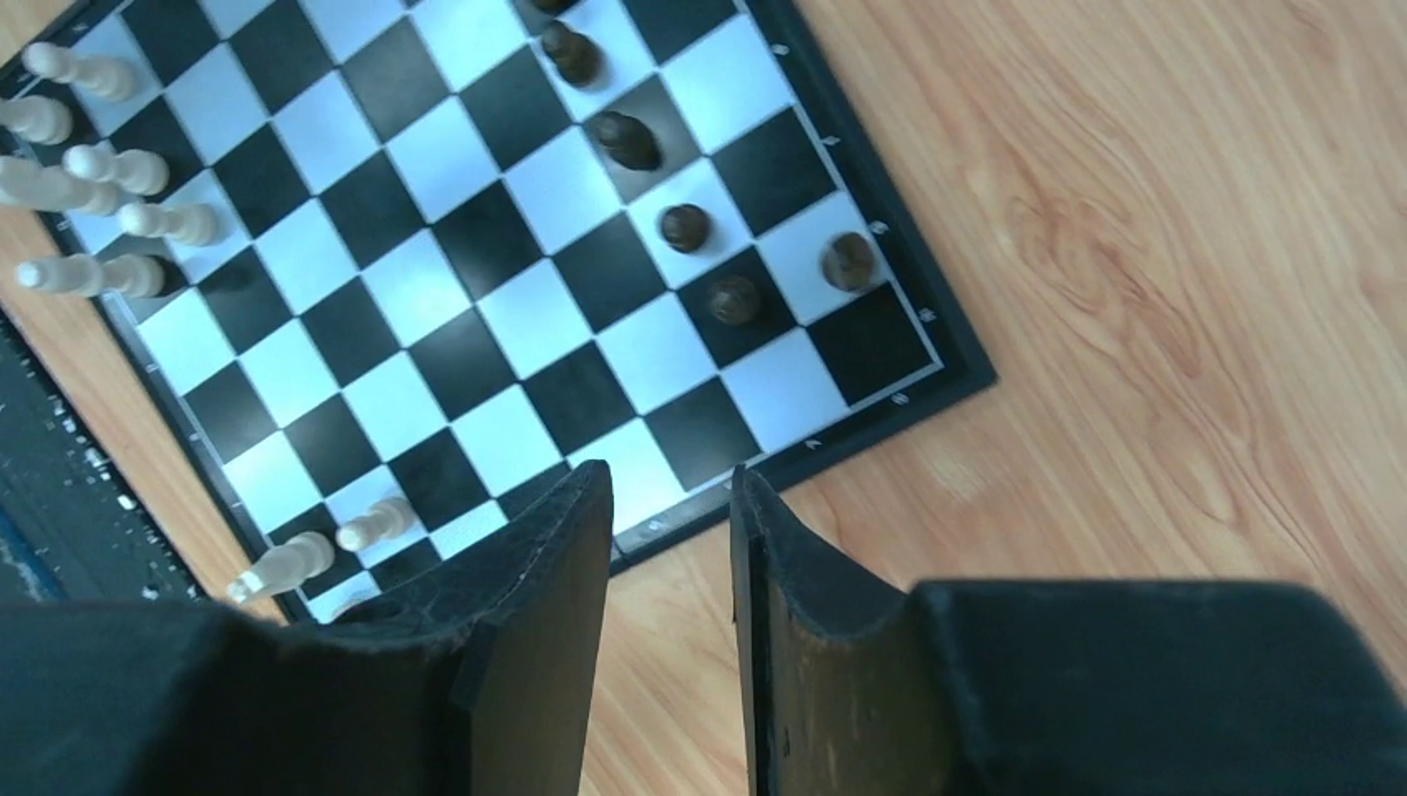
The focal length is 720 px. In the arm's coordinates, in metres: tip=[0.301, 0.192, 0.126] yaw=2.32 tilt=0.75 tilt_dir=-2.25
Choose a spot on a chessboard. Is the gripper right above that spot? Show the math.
Chessboard: at (564, 257)
Where the gripper would land: (718, 410)
Error right in the picture: about -0.052 m
Error up in the picture: about 0.051 m
Picture right, in the arm's axes = (cos(yaw), sin(yaw)) = (cos(2.32), sin(2.32)) = (-0.681, 0.732)
Picture up, in the arm's axes = (-sin(yaw), cos(yaw)) = (-0.732, -0.681)
Move = error right * picture right + error up * picture up = -0.052 * (-0.681, 0.732) + 0.051 * (-0.732, -0.681) = (-0.002, -0.073) m
Goal = tip + move = (0.301, 0.192) + (-0.002, -0.073) = (0.299, 0.119) m
Length of the move = sqrt((-0.002)^2 + (-0.073)^2) = 0.073 m
Lined up (within 0.02 m)? 0.073 >= 0.02, so no
